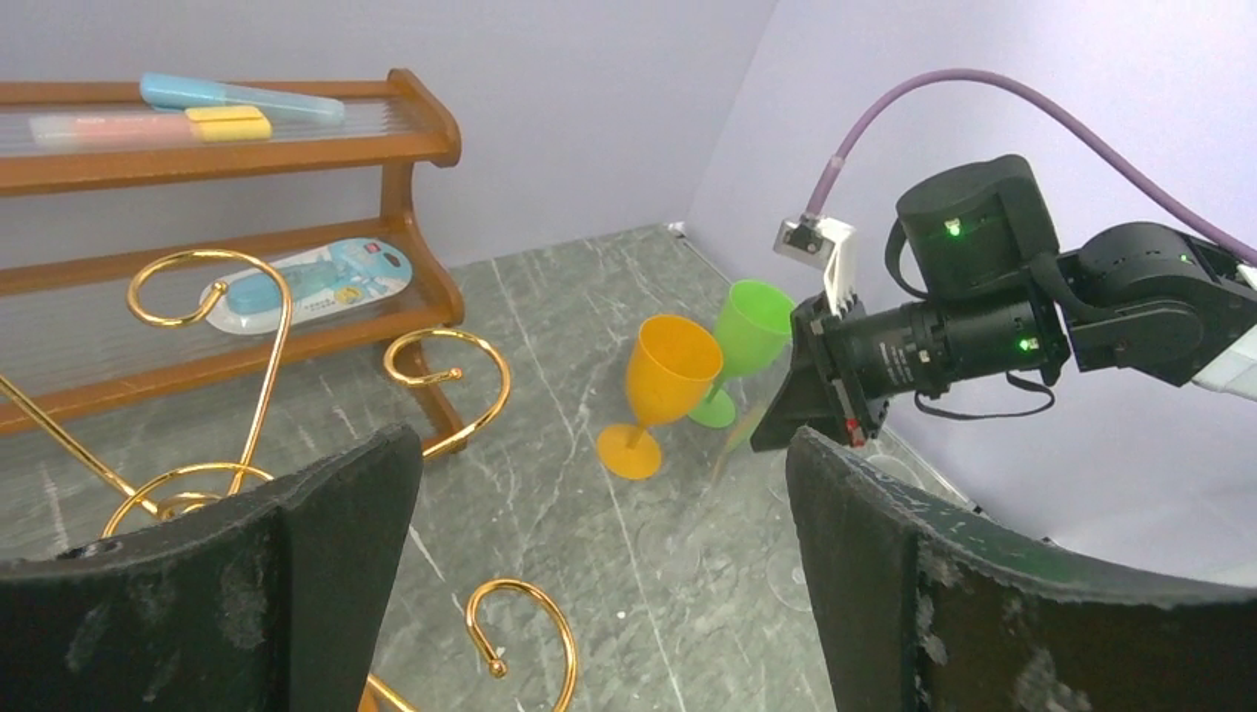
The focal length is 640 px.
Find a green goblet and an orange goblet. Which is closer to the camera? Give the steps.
Green goblet: at (752, 322), depth ≈ 65.1 cm
Orange goblet: at (669, 392), depth ≈ 58.4 cm
Comparison: 58.4 < 65.1
Closer: orange goblet
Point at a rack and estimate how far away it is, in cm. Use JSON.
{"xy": [395, 134], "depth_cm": 46.5}
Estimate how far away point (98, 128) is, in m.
0.36
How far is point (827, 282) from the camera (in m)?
0.42
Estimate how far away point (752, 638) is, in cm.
59.2
